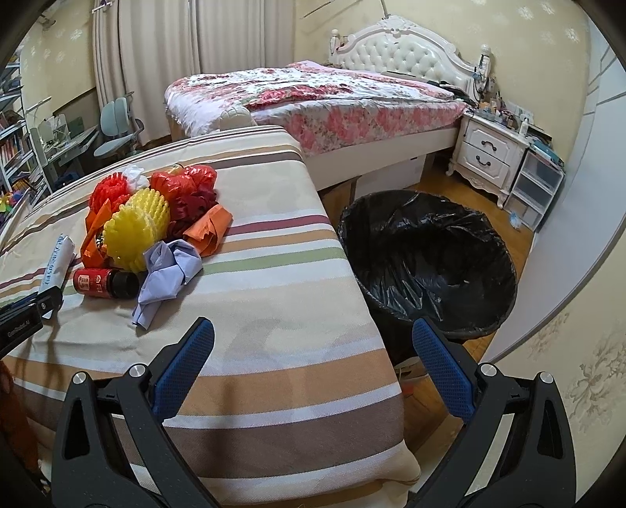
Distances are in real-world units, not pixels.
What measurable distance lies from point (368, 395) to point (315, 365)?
0.035m

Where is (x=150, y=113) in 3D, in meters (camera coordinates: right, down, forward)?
(-1.833, -1.565, 1.906)

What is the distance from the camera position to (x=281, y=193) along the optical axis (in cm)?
24.2

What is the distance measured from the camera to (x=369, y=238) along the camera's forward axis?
374 mm

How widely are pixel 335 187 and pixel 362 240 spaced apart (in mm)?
722

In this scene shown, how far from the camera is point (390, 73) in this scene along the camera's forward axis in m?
1.530

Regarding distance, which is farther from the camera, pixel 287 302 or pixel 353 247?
pixel 353 247

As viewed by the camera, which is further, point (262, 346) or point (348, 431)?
point (262, 346)

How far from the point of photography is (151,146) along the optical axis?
7.006 ft

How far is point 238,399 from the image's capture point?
0.107 metres

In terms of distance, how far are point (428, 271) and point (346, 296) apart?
294mm

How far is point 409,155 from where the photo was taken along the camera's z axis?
1.208 meters

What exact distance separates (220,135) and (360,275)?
362 mm

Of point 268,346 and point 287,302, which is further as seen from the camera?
point 287,302

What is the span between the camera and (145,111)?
1846mm

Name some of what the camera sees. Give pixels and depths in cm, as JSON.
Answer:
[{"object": "white nightstand", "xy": [490, 156], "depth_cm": 125.2}, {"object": "floral bed", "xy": [333, 93], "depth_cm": 78.1}, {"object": "black liner", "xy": [429, 262], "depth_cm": 39.2}]

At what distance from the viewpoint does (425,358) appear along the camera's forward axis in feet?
0.301

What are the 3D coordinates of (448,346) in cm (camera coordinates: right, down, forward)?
(5.3, 3.7, 8.0)
